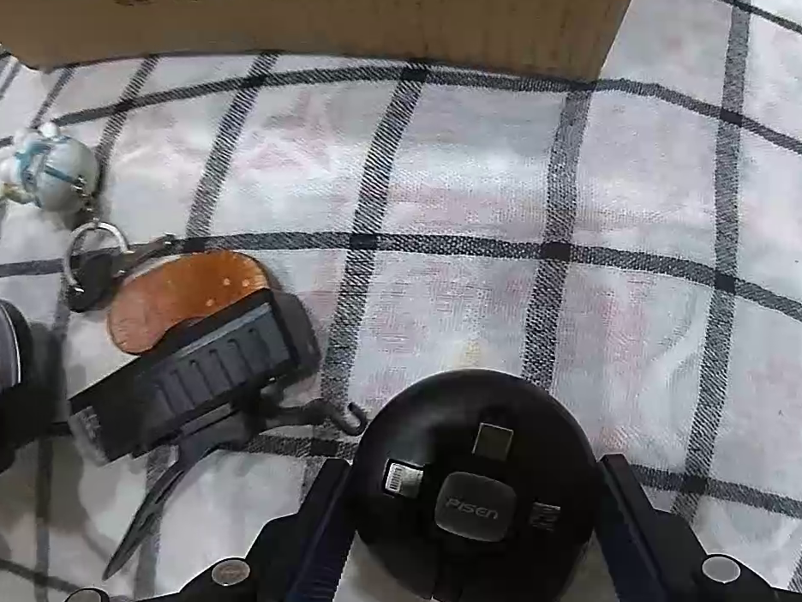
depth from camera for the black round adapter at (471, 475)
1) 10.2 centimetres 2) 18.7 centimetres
1)
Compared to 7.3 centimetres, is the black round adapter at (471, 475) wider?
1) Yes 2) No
2)
